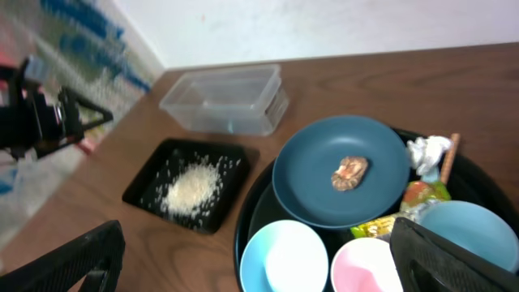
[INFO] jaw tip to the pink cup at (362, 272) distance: 261 mm
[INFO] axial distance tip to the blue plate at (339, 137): 360 mm
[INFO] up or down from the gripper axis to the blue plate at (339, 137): down
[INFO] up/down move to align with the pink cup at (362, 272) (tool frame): 186 mm down
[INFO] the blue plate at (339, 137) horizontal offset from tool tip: 143 mm to the right
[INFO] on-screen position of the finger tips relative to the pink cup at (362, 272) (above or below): above
